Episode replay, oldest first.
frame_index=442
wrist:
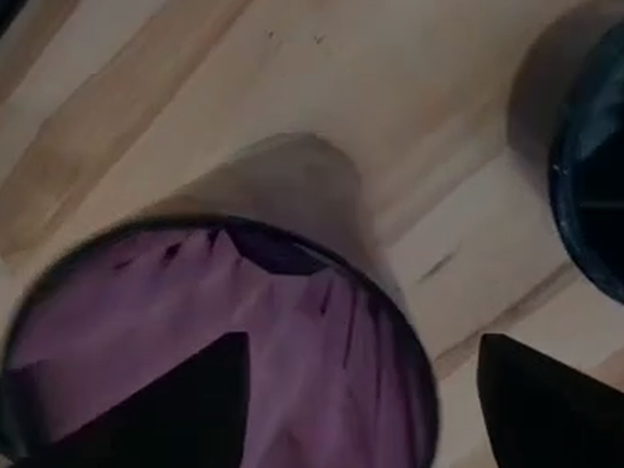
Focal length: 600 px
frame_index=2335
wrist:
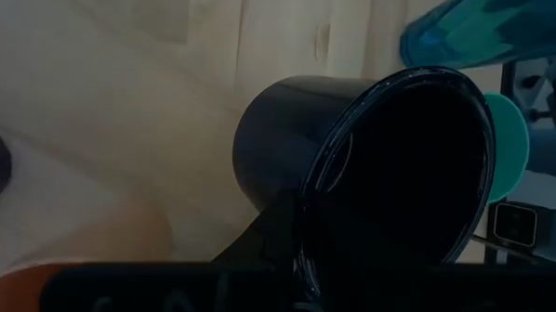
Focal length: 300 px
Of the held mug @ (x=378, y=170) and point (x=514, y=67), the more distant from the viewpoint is point (x=514, y=67).
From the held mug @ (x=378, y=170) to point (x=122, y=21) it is 207 mm.
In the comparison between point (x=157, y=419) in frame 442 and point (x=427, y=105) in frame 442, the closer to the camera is point (x=157, y=419) in frame 442.
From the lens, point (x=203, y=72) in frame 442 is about 235 mm away.
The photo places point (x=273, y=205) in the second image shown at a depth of 89 mm.
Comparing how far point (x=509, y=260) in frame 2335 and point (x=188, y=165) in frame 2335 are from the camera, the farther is point (x=509, y=260) in frame 2335.
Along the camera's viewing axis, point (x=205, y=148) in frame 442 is 246 mm out.
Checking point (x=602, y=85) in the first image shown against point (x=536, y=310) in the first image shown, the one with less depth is point (x=602, y=85) in the first image shown.
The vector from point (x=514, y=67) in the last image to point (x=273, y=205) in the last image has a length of 441 mm.
